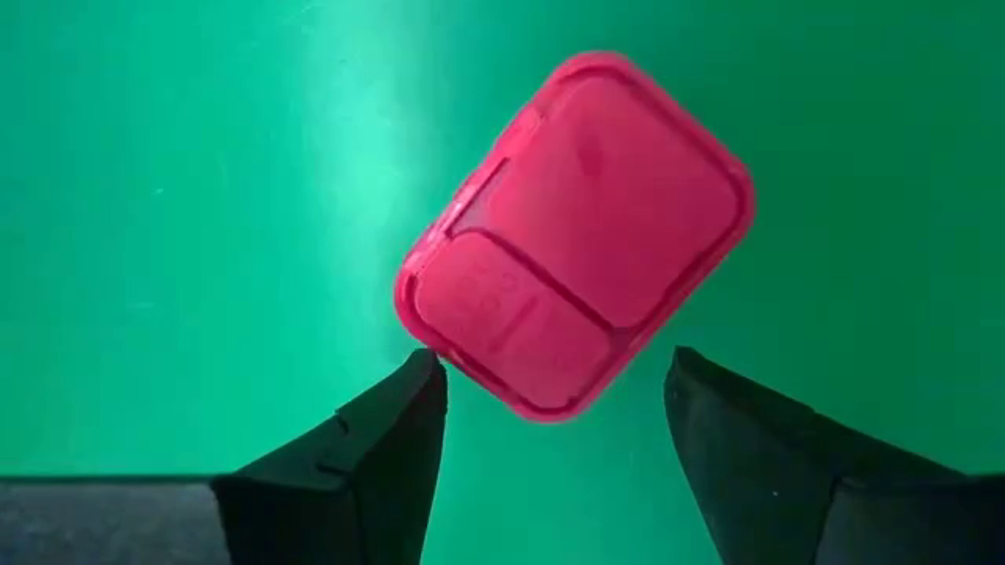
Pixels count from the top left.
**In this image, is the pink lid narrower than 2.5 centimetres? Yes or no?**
no

